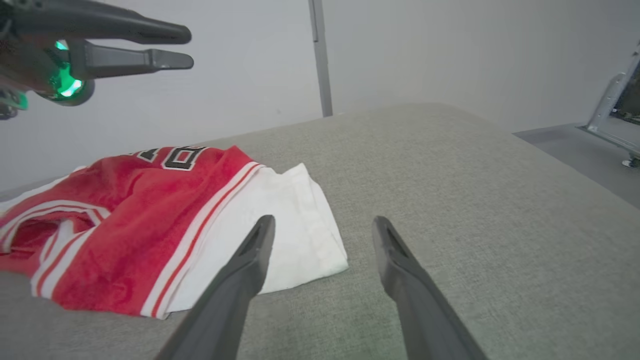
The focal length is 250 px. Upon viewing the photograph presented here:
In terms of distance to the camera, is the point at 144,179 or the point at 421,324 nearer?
the point at 421,324

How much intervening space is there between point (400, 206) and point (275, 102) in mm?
495

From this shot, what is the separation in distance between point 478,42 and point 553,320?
0.750m

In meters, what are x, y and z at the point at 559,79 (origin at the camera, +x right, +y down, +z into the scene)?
(0.751, -0.374, 0.741)

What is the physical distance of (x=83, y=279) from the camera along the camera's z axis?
15.3 cm

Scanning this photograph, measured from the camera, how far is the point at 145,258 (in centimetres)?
17.8

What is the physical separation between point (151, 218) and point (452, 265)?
0.731 ft

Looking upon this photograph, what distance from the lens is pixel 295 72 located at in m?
0.578

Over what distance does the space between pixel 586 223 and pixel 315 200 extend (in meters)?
0.217

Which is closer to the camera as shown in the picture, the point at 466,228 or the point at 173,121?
the point at 466,228

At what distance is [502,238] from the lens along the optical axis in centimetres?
18.0

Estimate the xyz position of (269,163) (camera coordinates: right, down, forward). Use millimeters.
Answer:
(-61, -42, 294)

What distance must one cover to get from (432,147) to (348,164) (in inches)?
4.12

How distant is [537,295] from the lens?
0.146 metres

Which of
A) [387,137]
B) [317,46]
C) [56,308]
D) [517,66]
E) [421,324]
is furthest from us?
[517,66]

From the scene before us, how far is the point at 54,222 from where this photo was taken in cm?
20.2

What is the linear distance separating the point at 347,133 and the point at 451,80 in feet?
1.731

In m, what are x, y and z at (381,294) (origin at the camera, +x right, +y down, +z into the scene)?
(0.039, 0.062, 0.158)

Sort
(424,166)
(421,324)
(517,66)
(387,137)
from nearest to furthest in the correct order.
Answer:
(421,324) → (424,166) → (387,137) → (517,66)

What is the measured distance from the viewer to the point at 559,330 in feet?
0.430

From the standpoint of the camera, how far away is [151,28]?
147 mm

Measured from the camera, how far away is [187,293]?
0.169 meters
